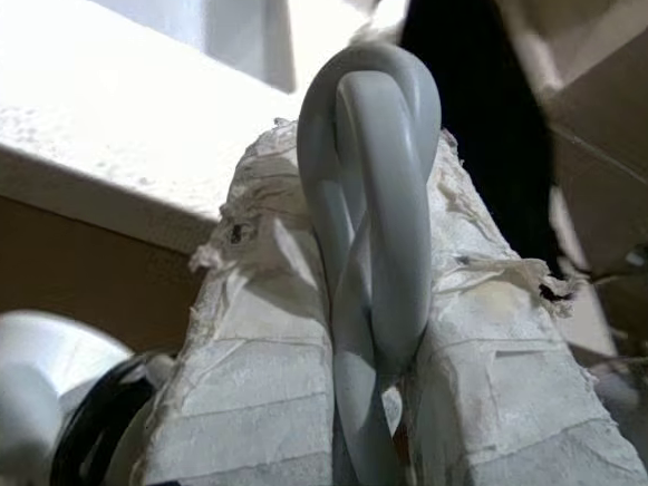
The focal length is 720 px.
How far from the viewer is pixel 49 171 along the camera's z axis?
35.8cm

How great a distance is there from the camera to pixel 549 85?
0.739 meters

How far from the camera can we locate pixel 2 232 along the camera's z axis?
0.399 metres

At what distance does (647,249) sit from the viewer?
38.75 inches

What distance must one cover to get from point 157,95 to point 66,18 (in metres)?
0.070

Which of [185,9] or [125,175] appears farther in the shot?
[185,9]

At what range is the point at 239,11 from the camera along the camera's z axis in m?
0.655

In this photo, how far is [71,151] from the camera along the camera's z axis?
1.198 ft

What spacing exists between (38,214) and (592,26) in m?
0.582

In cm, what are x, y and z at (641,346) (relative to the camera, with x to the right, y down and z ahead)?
(47.0, 15.2, 109.4)

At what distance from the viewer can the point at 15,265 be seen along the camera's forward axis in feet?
1.417

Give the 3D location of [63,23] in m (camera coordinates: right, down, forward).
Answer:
(-0.155, -0.130, 0.408)

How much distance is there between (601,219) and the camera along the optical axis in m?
0.924

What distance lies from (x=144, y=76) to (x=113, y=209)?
0.095m

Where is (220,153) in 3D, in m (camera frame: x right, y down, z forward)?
(-0.065, -0.056, 0.439)

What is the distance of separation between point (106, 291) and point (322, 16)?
1.021 feet

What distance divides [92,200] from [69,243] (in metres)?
0.048

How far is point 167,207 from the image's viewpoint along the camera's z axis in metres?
0.391

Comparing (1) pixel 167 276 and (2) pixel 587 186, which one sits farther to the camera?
(2) pixel 587 186

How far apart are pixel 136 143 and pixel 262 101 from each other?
0.389 feet
